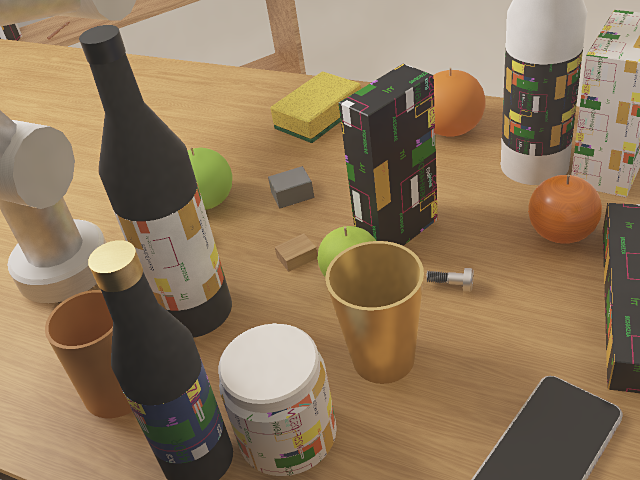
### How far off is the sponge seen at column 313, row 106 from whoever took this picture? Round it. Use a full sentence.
The distance between the lens and the sponge seen at column 313, row 106 is 0.95 m.

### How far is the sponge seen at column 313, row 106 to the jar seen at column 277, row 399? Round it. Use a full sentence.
As the crow flies, the sponge seen at column 313, row 106 to the jar seen at column 277, row 399 is 0.50 m.

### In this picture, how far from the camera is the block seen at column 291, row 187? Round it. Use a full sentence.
The depth of the block seen at column 291, row 187 is 0.84 m.

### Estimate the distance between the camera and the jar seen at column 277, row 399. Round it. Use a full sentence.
Looking through the camera, the jar seen at column 277, row 399 is about 0.53 m away.

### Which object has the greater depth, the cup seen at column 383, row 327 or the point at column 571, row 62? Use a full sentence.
Depth comparison of the cup seen at column 383, row 327 and the point at column 571, row 62: the farther is the point at column 571, row 62.

